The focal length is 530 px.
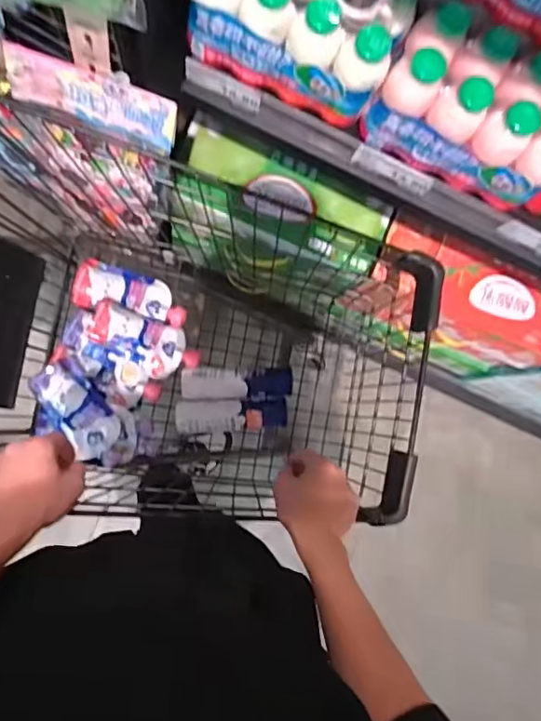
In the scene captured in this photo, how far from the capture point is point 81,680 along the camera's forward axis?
43.6cm

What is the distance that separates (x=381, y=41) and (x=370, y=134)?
11.1 cm

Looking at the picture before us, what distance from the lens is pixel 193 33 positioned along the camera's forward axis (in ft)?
1.887

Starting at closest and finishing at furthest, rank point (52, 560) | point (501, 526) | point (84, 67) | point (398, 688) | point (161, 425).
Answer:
point (398, 688) → point (52, 560) → point (84, 67) → point (161, 425) → point (501, 526)

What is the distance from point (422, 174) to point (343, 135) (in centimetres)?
10.1

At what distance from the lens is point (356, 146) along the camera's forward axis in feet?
2.052

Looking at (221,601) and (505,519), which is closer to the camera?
(221,601)

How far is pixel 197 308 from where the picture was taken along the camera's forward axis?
1267 millimetres

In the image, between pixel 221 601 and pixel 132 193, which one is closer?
pixel 221 601

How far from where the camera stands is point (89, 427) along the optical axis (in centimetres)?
79.8

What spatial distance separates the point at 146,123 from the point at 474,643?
1422 mm

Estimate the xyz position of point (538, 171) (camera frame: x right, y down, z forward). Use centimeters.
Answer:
(27.2, -19.2, 57.4)

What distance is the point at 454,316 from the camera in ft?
3.061

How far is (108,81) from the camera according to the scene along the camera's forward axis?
53.9 cm

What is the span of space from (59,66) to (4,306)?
0.303 metres

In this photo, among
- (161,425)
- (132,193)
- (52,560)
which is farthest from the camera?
(161,425)

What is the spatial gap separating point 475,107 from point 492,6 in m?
0.097

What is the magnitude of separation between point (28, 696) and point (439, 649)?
1278mm

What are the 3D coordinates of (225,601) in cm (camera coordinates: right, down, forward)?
(-4.2, 22.3, 48.0)

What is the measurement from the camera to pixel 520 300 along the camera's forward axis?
35.09 inches

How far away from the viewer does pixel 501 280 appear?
88.7cm

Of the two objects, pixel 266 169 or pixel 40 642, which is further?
pixel 266 169

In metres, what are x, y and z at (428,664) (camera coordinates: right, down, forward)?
(0.416, 0.808, 1.407)
